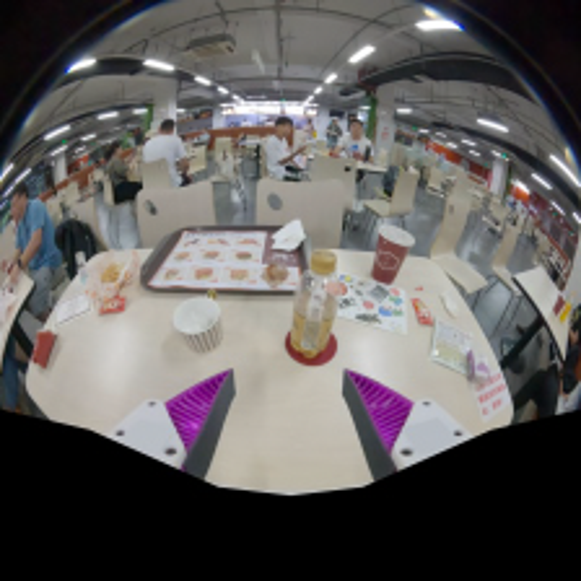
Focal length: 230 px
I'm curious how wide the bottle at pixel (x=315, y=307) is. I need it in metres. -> I'd say 0.048 metres.
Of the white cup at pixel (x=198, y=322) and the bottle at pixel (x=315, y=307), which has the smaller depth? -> The bottle is nearer.
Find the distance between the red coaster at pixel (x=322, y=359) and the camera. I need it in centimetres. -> Around 36.0 centimetres.
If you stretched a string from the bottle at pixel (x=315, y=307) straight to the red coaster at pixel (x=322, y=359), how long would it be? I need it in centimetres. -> Close to 13.1 centimetres.
